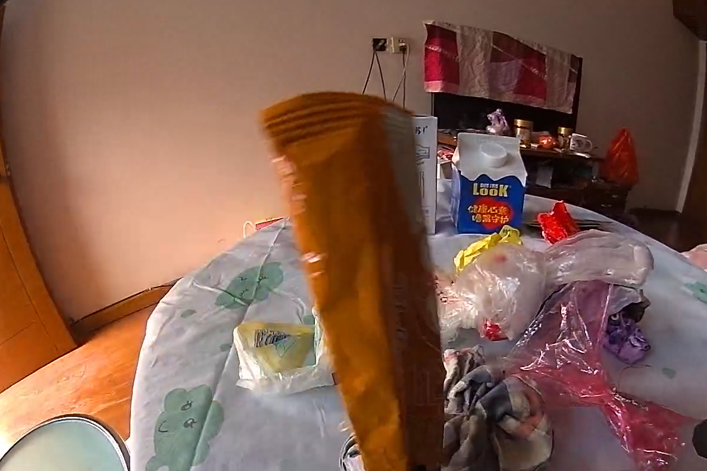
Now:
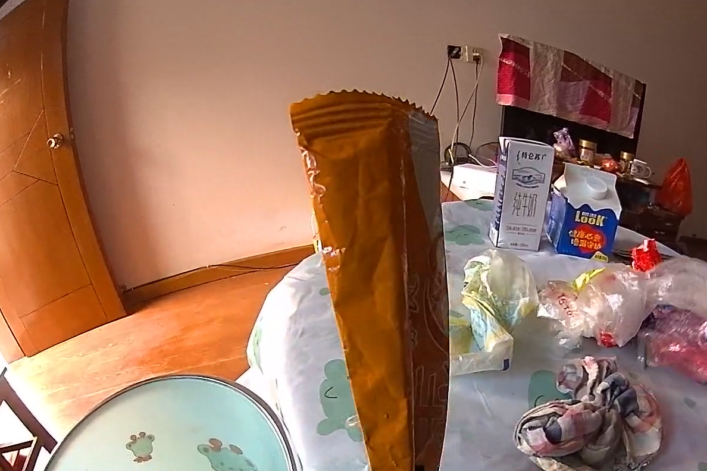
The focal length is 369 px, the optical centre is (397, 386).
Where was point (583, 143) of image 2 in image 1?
[518, 122]
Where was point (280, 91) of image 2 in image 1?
[205, 104]
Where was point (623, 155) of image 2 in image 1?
[561, 130]
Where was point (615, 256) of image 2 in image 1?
[528, 227]
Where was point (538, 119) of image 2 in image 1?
[469, 103]
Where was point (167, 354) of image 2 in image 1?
[116, 383]
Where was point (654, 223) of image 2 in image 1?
[600, 197]
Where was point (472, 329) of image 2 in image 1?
[314, 339]
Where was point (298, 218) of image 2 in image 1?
[235, 229]
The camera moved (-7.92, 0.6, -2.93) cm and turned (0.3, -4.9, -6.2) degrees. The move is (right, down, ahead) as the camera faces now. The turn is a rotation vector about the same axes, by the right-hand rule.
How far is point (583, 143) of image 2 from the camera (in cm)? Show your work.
Same point in image 1: (518, 122)
Lens distortion: too large to triangulate
Depth ≈ 129.1 cm
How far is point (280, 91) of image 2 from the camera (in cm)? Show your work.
Same point in image 1: (205, 104)
Lens distortion: too large to triangulate
Depth ≈ 111.1 cm
